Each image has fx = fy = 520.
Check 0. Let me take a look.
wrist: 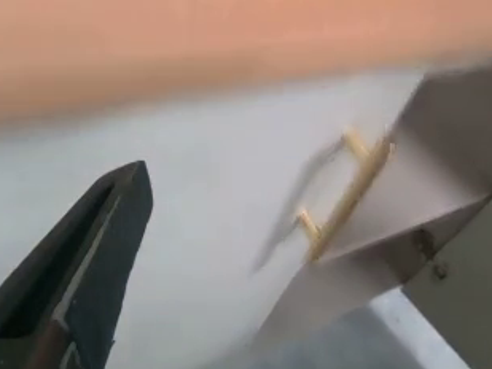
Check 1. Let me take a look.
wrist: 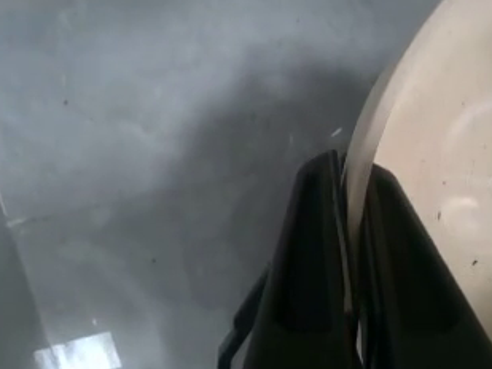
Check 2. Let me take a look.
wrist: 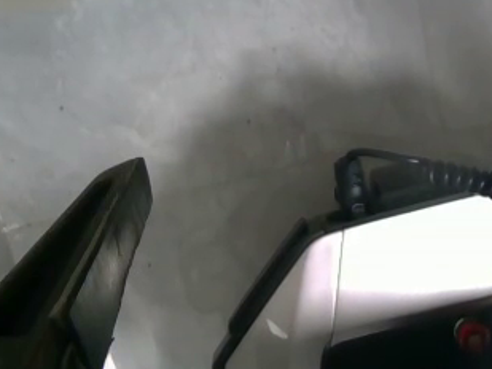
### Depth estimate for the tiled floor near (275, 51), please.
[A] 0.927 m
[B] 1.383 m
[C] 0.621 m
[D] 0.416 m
C

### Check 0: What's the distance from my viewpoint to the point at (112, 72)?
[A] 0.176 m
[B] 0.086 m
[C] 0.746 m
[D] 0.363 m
A

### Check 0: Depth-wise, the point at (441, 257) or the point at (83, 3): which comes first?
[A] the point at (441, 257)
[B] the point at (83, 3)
B

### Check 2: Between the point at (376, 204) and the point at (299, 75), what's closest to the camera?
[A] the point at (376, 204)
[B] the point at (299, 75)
A

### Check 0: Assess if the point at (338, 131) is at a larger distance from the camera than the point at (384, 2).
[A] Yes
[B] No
A

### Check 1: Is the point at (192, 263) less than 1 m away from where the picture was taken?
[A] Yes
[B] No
A

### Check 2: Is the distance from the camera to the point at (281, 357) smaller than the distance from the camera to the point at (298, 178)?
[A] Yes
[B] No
A

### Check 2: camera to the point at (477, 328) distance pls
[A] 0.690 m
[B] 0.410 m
B

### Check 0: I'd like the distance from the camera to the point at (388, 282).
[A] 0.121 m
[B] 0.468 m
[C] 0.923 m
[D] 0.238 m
C

